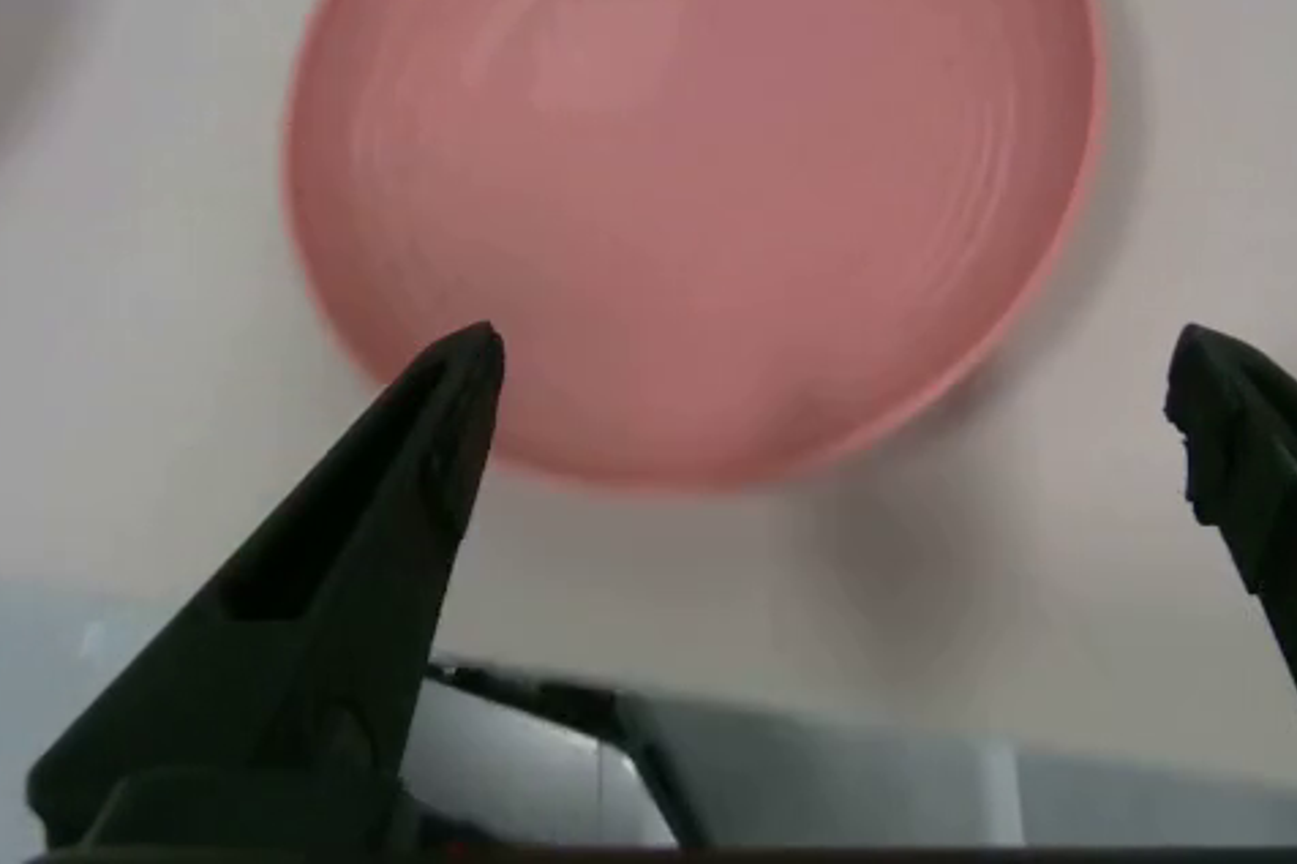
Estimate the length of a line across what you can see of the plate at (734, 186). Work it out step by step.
True span: about 16.4 cm
Opposite edges: (284, 186), (1080, 186)
Span in the image = 1080 - 284 = 796 px
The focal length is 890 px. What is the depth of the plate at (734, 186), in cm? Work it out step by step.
Distance from the camera = focal length * true span / span in the image = 890 * 16.4 / 796 = 18.3 cm
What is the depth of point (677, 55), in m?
0.203
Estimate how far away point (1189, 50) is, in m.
0.186
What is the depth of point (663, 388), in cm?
18.3
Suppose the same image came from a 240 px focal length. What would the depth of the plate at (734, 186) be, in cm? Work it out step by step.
Distance from the camera = focal length * true span / span in the image = 240 * 16.4 / 796 = 4.9 cm
